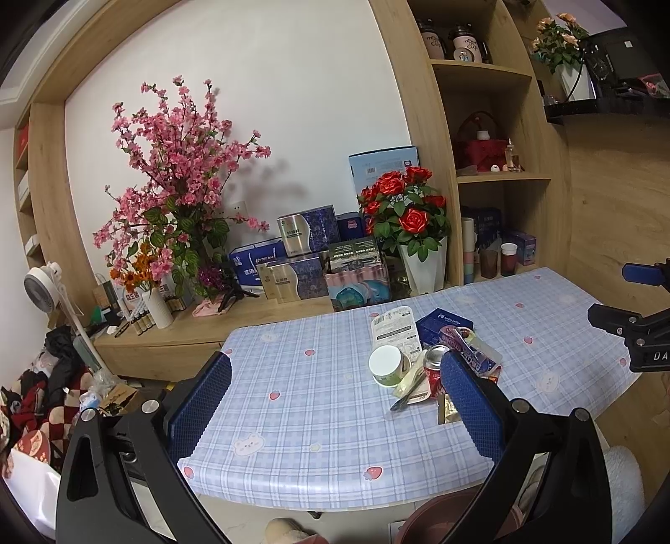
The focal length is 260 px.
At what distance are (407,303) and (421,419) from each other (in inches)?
16.72

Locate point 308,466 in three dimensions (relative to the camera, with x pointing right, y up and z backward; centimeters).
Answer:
(-4.2, -32.1, -35.3)

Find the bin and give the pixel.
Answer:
[444, 522]

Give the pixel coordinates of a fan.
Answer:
(42, 288)

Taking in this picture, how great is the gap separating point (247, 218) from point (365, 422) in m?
0.888

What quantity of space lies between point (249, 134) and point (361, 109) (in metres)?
0.493

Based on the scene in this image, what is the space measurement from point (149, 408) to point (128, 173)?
1550mm

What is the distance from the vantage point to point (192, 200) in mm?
838

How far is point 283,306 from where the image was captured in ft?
3.288

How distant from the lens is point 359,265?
85.0cm

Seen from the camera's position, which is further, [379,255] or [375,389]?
[379,255]

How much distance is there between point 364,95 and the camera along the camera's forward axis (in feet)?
2.863

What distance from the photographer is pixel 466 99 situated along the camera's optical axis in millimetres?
797

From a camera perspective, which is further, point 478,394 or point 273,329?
point 273,329

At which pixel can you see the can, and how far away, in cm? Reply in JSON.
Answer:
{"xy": [433, 368], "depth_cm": 38.9}

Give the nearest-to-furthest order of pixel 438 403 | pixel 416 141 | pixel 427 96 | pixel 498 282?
pixel 438 403 < pixel 427 96 < pixel 498 282 < pixel 416 141

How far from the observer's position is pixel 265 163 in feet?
3.322

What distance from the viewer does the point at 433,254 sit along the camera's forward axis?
2.508ft

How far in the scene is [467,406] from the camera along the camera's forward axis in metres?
0.081

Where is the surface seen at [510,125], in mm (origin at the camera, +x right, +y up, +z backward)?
(718, 620, -722)
